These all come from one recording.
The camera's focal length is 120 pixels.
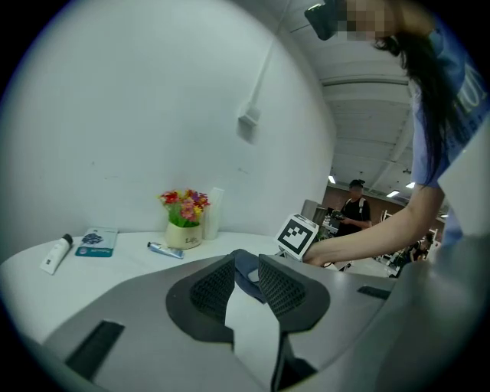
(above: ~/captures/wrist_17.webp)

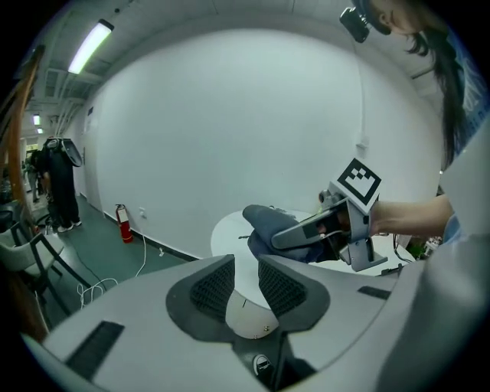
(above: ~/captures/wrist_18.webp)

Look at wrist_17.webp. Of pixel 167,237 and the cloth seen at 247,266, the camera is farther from pixel 167,237.
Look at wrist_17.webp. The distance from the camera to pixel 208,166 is 45 cm.
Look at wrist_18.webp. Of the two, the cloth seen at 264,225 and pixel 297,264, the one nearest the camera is pixel 297,264.
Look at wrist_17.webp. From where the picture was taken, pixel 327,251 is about 19 cm away.
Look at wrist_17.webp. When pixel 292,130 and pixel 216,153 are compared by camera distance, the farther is pixel 292,130.
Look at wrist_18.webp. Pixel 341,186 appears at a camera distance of 13 cm.
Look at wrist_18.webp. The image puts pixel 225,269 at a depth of 9 cm.
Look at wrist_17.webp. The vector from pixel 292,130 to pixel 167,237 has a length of 96 cm.
